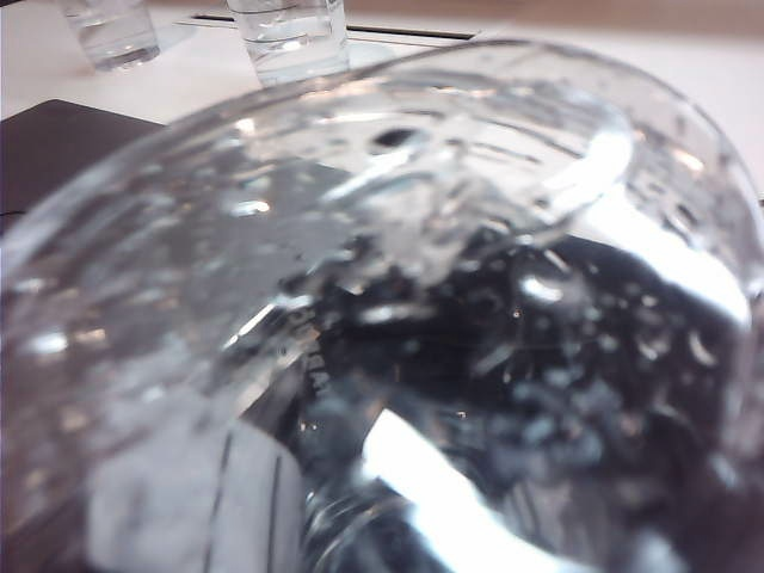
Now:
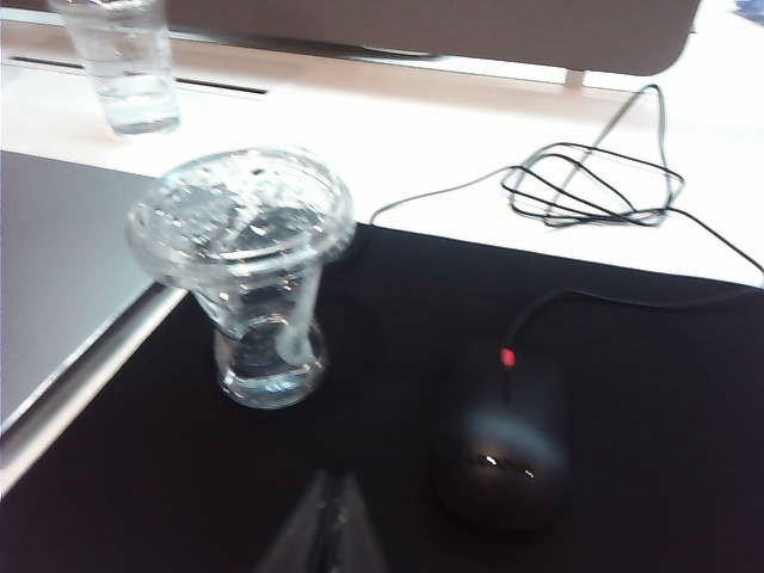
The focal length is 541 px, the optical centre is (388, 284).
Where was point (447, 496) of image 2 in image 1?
out of view
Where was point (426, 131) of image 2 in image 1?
[740, 83]
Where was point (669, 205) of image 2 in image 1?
out of view
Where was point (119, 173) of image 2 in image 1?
[246, 149]
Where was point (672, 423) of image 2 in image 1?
out of view
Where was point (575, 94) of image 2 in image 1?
out of view
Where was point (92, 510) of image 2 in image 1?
out of view
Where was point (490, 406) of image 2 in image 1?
out of view
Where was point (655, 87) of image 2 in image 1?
out of view
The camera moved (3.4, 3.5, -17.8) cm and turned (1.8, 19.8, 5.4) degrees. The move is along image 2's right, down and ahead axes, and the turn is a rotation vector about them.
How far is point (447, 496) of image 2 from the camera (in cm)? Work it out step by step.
Match in image 1: out of view, so can't triangulate
Depth by eye ≈ 22.9 cm
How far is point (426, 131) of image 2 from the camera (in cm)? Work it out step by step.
Match in image 1: (740, 83)
Lens distortion: small
Corrected for the turn = (740, 83) rotated by (-1.8, -19.8, -5.4) degrees = (498, 108)
Parallax in x = 498 - 426 = 72 px
Pixels from centre = 498 - 388 = 110 px
Depth = (focal length · move right - pixels from centre · move ahead) / parallax = (541 · 3.4 - 110 · (-17.8)) / 72 = (1839.4 - (-1958)) / 72 = 3797.4 / 72 = 52.7 cm
